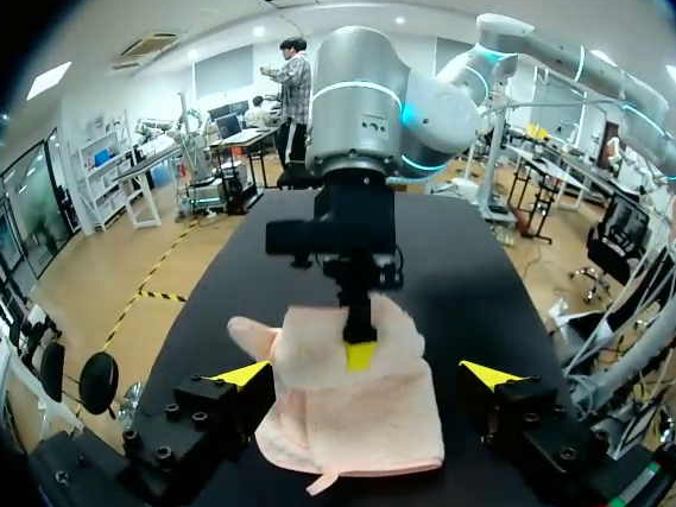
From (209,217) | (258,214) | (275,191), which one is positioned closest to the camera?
(258,214)

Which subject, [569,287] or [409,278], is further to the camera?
[569,287]

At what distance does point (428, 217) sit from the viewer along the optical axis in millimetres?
630

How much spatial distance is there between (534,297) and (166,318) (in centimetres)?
235.9

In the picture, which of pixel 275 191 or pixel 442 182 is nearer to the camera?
pixel 275 191

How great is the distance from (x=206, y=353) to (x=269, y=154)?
3.887m

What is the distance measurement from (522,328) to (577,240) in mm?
2708

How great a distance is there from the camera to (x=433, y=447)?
193 mm

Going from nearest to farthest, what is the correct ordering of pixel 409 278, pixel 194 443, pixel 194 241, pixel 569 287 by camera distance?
pixel 194 443, pixel 409 278, pixel 569 287, pixel 194 241

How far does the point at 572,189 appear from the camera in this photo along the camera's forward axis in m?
2.760

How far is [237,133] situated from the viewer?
2038mm

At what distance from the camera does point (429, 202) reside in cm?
70.3

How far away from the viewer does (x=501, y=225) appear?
1.901m

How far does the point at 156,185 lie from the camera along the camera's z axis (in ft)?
10.825

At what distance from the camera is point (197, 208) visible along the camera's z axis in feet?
7.369

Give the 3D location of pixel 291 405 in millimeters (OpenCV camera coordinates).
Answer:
(-58, 177, 254)

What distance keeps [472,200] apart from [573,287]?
128.9cm

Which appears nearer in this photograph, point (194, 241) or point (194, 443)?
point (194, 443)

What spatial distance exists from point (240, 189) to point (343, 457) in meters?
2.418

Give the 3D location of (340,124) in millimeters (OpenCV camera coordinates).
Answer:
(0, -108, 191)

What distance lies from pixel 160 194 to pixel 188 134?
1456 millimetres

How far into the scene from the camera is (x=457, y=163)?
344.4cm

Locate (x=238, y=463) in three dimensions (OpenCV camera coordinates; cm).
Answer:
(-12.8, 24.5, 20.4)
